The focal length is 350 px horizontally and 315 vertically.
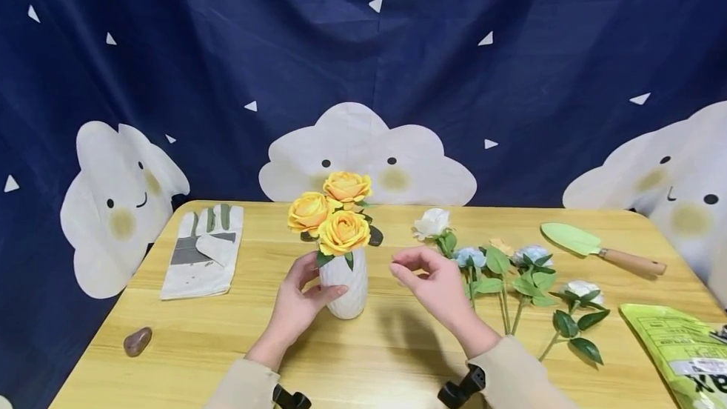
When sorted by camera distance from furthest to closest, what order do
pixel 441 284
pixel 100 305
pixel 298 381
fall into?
pixel 100 305 → pixel 298 381 → pixel 441 284

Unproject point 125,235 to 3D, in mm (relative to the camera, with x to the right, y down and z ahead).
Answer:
(-445, 63, 605)

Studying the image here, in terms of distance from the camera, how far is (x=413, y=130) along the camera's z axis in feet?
2.183

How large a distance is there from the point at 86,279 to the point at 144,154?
32.6cm

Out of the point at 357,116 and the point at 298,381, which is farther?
the point at 357,116

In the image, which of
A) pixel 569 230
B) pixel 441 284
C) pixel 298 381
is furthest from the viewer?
pixel 569 230

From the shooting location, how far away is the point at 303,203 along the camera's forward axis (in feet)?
1.263

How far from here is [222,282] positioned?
60.5 centimetres

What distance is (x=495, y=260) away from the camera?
24.31 inches

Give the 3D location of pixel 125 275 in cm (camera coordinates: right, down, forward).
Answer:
(-44.3, 14.8, 60.0)

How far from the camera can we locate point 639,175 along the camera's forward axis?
70.7 centimetres

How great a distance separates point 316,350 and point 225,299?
190mm

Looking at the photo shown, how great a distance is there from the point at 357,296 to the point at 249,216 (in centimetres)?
35.1

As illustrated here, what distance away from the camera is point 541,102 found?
61.8 centimetres

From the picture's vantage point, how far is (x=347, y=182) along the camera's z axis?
403 mm

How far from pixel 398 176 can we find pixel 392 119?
5.54 inches

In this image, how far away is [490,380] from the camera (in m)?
0.377

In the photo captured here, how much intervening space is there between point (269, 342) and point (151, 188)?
1.623ft

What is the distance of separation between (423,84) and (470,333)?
0.427 meters

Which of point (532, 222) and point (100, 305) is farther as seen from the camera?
point (532, 222)

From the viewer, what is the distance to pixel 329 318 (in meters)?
0.566

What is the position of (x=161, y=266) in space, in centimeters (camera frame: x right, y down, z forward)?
(-39.1, 13.4, 63.0)

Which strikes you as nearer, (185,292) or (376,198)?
(185,292)
